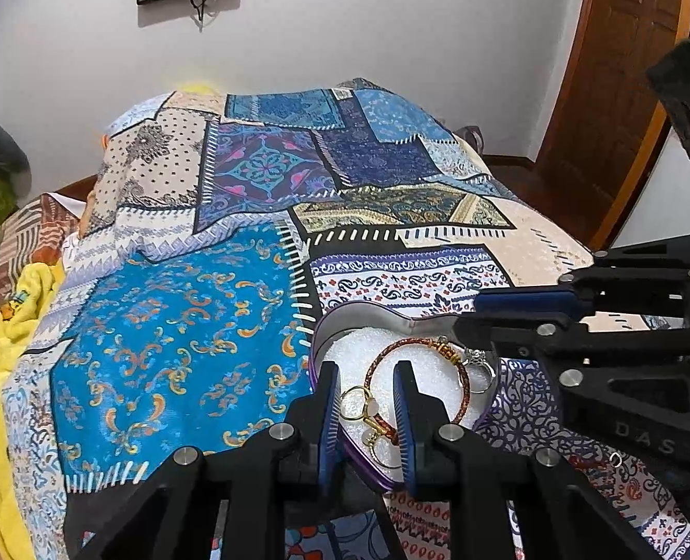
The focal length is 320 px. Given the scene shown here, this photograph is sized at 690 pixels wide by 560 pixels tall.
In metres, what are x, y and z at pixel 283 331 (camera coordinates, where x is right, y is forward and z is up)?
(-0.038, 0.195, -0.032)

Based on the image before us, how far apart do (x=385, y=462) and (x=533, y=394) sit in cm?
11.1

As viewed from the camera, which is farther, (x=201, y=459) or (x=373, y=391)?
(x=373, y=391)

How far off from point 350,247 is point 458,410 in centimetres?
15.0

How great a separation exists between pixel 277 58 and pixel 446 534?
144.9cm

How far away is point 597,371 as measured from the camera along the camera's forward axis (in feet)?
0.215

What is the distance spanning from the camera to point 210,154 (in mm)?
458

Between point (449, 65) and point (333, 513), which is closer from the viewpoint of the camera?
point (333, 513)

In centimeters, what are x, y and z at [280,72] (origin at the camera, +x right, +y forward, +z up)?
(-28.5, 111.6, 86.9)

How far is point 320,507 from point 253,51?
55.43 inches

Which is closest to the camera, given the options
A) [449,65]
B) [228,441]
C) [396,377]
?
[396,377]

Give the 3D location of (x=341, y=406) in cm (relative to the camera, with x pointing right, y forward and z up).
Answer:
(-0.2, 14.5, -6.1)

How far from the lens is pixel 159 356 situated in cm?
17.1

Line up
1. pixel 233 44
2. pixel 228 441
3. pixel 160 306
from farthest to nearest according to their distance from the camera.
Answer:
1. pixel 233 44
2. pixel 160 306
3. pixel 228 441

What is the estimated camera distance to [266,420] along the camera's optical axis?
155 mm

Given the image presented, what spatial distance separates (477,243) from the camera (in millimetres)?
284

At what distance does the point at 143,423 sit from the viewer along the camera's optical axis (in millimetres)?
136

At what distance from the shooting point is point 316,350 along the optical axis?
0.158m

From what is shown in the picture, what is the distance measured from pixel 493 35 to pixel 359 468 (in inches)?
74.58

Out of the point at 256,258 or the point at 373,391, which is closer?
the point at 373,391

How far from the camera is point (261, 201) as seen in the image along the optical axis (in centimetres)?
40.3

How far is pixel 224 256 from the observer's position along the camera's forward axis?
0.915 feet

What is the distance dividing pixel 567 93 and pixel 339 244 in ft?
6.827
